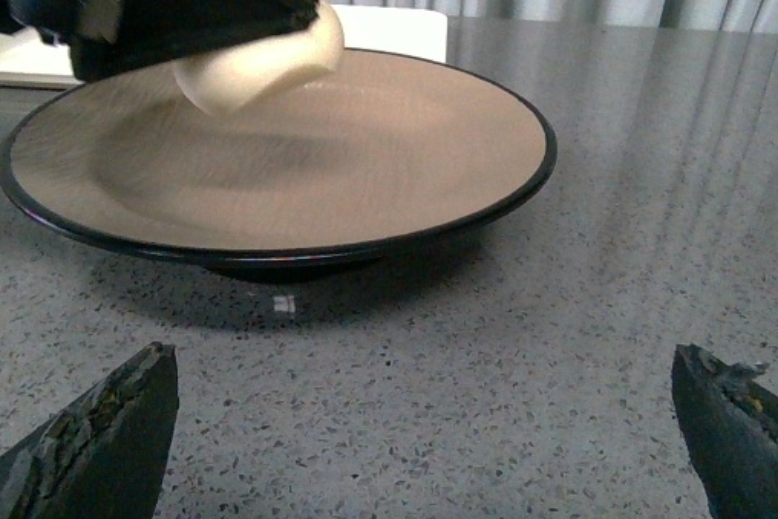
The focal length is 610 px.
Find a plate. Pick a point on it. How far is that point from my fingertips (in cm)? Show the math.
Where the fingertips would meet: pixel (409, 361), depth ≈ 10.0 cm
Plate: pixel (389, 155), depth ≈ 29.5 cm
Ahead = object depth − fingertip depth = 29.5 − 10.0 = 19.5 cm
Right of the fingertips ≈ 0.6 cm
Down from the fingertips ≈ -5.6 cm
Straight-line distance = √(ahead² + right² + down²) = √(19.5² + 0.6² + (-5.6)²) = 20.3 cm
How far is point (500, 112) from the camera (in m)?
0.28
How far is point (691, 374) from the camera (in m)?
0.10
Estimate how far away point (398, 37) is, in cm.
56.6
